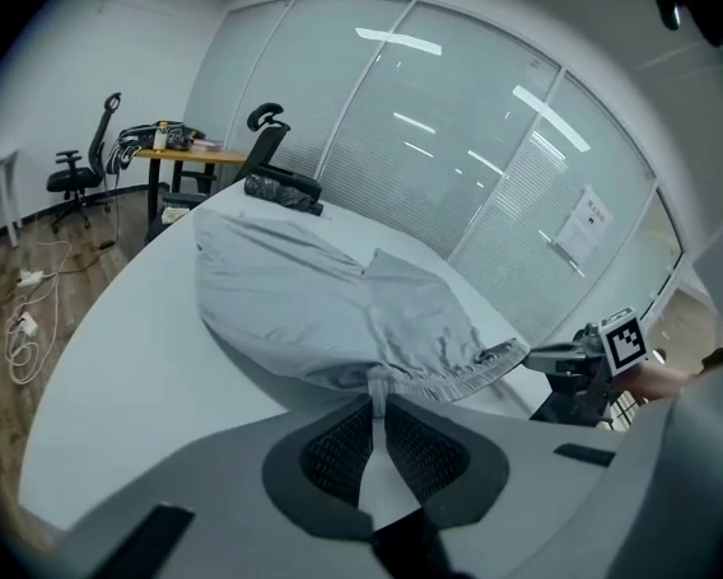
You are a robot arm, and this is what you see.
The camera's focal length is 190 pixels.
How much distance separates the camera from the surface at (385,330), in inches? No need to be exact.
Close to 11 inches.
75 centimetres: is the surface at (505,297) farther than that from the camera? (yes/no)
yes
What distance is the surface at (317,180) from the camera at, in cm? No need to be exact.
127 centimetres from the camera.
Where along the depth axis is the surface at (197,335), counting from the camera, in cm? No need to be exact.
The surface at (197,335) sits about 15 centimetres away.
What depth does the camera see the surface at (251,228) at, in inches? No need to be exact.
Approximately 14 inches.
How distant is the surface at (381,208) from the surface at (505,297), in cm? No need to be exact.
About 107 centimetres.
